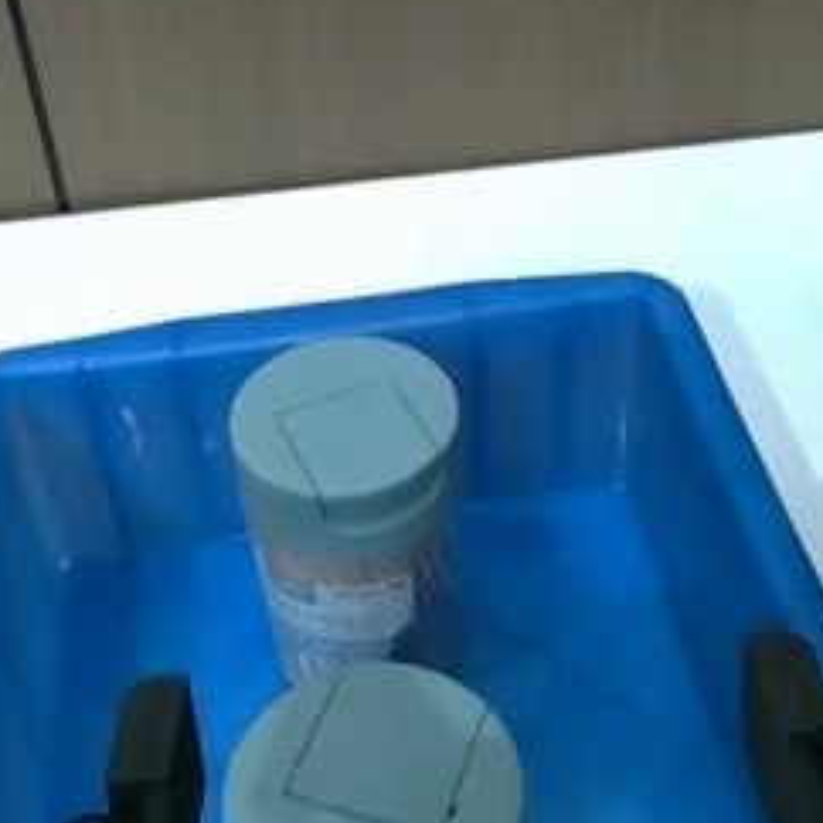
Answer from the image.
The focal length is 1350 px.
Q1. Grasp planning: width of the lid at pixel <345, 430>?
A1. 4.7 cm or so.

Q2. what is distance of the blue box at pixel <624, 549> to the camera
A2. That's 35.3 cm.

Q3. How far into the scene is the lid at pixel <345, 430>, counting from the camera?
A3. Depth: 27.8 cm.

